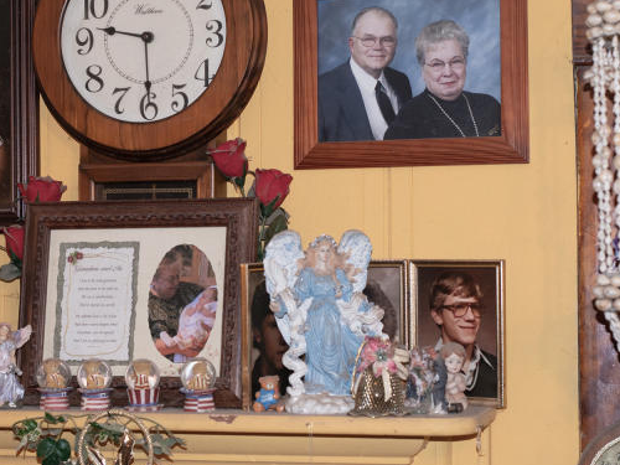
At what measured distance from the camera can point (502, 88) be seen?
2.27 m

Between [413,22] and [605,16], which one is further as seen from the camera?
[413,22]

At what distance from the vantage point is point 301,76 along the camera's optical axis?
2.34 m

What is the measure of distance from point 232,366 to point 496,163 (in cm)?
62

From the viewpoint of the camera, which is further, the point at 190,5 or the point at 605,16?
the point at 190,5

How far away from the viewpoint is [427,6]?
231 centimetres

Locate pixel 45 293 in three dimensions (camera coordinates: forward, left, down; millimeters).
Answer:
(2281, 507, 116)

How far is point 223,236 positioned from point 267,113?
0.29 metres

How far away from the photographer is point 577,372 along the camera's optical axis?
7.36 feet

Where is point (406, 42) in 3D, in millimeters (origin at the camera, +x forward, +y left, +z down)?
(2306, -183, -362)

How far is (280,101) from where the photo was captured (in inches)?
93.2

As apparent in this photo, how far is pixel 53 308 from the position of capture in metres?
2.28

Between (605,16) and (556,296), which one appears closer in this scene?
(605,16)

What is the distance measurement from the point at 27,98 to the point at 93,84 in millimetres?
157

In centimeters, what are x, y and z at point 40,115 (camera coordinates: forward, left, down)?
(245, 55, -24)

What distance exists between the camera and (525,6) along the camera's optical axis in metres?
2.28

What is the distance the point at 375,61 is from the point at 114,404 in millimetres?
816

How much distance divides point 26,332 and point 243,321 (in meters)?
0.42

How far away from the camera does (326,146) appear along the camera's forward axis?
233 centimetres

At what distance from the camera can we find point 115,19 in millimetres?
2380

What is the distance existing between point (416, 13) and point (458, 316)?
584 mm
